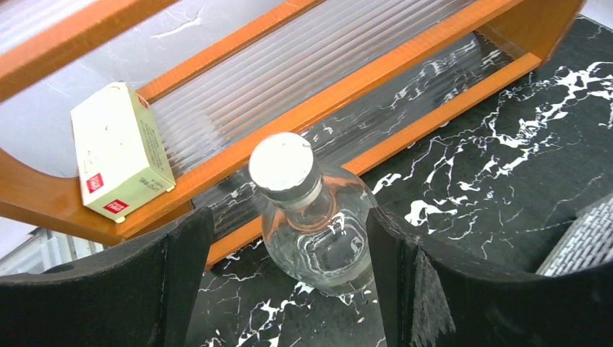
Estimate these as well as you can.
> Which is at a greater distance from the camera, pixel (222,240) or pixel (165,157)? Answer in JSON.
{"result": "pixel (222,240)"}
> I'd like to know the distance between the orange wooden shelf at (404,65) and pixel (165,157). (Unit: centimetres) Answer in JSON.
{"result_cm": 21.2}
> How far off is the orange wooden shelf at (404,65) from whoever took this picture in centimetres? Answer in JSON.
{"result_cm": 25.4}
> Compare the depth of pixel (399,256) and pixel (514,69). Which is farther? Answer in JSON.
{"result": "pixel (514,69)"}
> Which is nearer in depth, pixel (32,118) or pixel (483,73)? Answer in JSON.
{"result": "pixel (32,118)"}
